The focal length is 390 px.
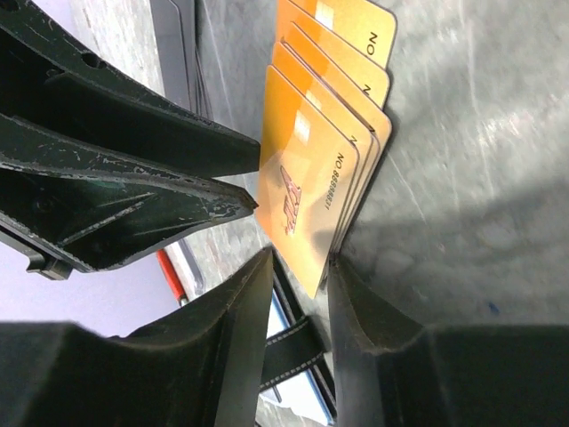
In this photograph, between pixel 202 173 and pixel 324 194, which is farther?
pixel 202 173

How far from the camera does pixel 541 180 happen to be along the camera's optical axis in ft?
0.23

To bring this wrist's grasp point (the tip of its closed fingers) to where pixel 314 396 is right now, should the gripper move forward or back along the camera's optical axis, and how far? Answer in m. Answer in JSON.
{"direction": "forward", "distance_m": 0.059}

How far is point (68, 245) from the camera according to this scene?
0.554ft

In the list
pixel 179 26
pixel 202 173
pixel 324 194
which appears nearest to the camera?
pixel 324 194

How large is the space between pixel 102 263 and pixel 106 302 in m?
0.69

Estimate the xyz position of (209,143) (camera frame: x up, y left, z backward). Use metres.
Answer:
(0.030, 0.032, -0.170)

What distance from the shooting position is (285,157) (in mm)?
149

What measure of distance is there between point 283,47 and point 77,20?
72.3 cm

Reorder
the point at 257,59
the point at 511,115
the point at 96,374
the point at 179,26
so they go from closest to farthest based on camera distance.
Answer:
the point at 96,374, the point at 511,115, the point at 257,59, the point at 179,26

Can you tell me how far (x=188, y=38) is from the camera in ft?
0.69

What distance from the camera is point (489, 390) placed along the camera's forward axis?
29 mm

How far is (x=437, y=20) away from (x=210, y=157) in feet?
0.39

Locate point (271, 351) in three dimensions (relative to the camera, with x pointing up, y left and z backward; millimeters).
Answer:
(-66, 6, -185)

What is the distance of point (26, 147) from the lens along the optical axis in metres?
0.14

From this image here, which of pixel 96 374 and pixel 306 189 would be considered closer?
pixel 96 374

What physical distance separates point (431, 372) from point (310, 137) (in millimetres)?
107

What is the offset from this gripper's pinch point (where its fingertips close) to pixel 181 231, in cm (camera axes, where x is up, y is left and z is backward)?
(1.0, 4.9, -1.8)

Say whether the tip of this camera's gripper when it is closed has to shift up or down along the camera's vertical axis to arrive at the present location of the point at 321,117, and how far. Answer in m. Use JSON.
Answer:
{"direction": "up", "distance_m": 0.048}

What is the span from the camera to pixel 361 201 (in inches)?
4.85

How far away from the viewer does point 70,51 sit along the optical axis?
160 millimetres

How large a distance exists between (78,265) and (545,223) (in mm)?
180

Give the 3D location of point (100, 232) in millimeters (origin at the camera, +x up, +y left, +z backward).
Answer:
(-8, 81, -176)

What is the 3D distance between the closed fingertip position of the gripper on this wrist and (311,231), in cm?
1.2

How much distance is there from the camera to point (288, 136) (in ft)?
0.47

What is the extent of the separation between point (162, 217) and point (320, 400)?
4.94 inches

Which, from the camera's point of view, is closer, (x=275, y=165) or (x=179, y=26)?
(x=275, y=165)
